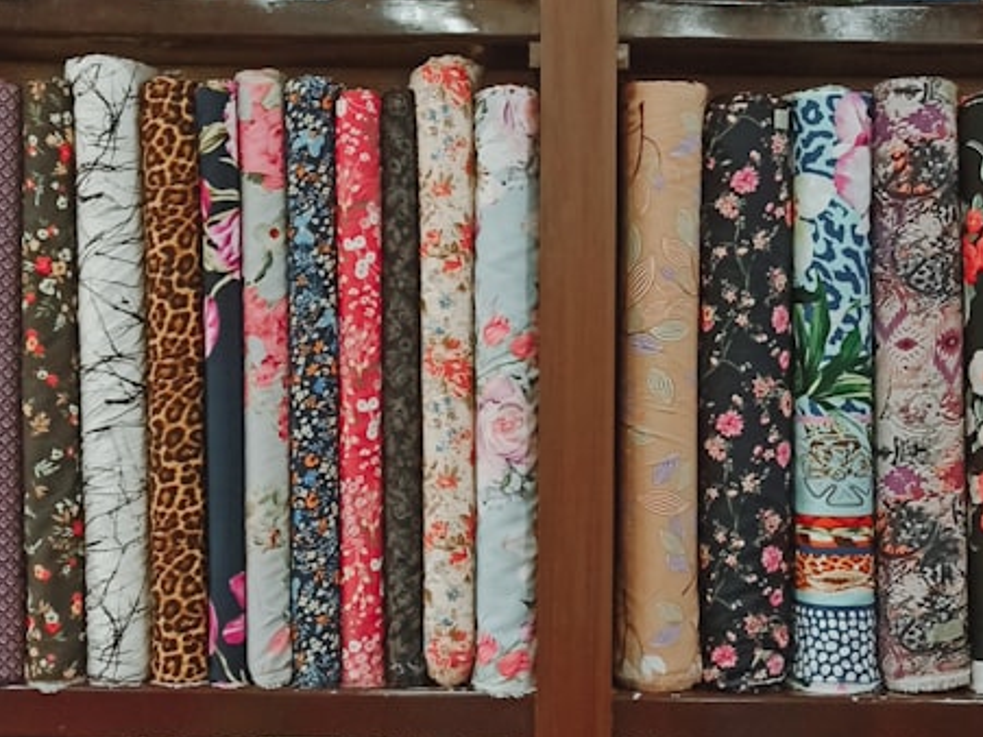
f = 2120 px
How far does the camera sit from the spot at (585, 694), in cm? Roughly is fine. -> That's 240 cm.
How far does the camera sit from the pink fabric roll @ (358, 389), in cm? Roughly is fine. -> That's 243 cm.
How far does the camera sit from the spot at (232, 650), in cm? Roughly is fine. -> That's 246 cm.
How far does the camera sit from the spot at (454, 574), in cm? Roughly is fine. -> That's 245 cm.
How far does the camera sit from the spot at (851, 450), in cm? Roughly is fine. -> That's 243 cm.
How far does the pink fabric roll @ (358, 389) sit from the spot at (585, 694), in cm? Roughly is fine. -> Around 43 cm, point to point.
